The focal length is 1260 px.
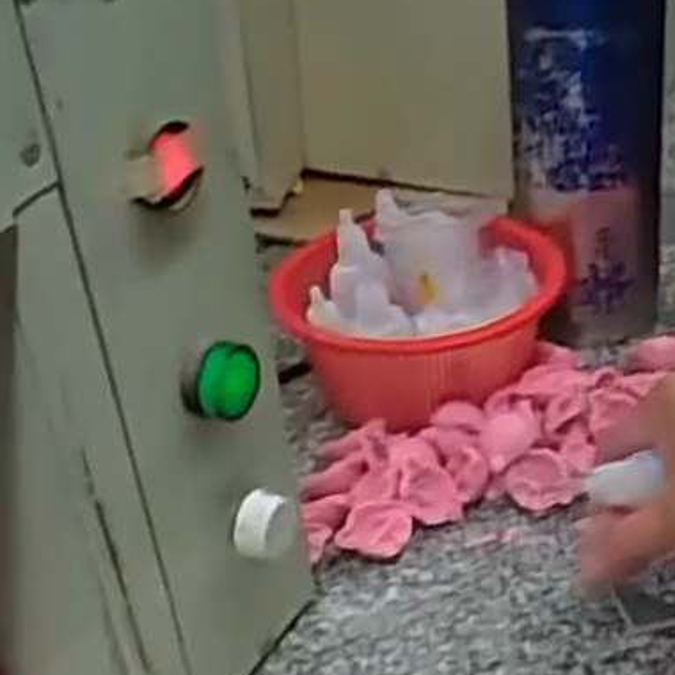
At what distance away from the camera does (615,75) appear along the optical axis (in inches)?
25.18

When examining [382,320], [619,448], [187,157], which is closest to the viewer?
[187,157]

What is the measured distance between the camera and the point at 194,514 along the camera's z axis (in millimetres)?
465

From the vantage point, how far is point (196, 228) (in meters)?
0.426

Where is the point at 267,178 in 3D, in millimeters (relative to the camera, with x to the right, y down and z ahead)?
(-49, -111, 901)

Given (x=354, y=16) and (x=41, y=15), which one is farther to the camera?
(x=354, y=16)

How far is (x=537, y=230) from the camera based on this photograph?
0.688 m

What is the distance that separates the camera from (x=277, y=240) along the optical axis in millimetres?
879

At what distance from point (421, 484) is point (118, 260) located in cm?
23.1

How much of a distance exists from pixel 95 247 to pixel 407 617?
0.228 metres

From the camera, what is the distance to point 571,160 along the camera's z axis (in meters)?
0.663

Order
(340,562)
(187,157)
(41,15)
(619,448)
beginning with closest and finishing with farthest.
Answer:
1. (41,15)
2. (187,157)
3. (619,448)
4. (340,562)

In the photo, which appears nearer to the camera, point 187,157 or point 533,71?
point 187,157

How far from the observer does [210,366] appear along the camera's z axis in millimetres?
439

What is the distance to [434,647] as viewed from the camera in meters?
0.517

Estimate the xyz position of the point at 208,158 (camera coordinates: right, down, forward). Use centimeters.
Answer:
(-4.2, -5.8, 42.1)

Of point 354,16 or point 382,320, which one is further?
point 354,16

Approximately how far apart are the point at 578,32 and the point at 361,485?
24.5 cm

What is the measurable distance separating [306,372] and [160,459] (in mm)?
272

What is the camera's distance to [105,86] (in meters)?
0.381

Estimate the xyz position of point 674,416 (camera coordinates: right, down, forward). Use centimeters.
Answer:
(12.6, 3.0, 46.7)

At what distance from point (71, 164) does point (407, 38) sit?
0.511 metres
